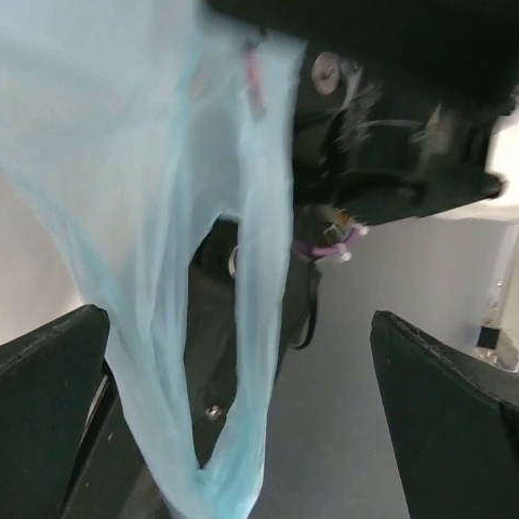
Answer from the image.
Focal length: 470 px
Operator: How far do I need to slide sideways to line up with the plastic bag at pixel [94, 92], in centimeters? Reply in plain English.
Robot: The side-to-side move that centers the gripper on the plastic bag at pixel [94, 92] is 7.5 cm left.
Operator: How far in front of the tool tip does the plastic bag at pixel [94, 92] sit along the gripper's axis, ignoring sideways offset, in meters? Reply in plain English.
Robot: The forward distance from the fingertips along the tool axis to the plastic bag at pixel [94, 92] is 0.131 m.
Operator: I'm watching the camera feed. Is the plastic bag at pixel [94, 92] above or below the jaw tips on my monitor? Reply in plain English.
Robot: In the image, the plastic bag at pixel [94, 92] is above the jaw tips.
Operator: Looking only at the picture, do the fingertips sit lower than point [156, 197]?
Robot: Yes.
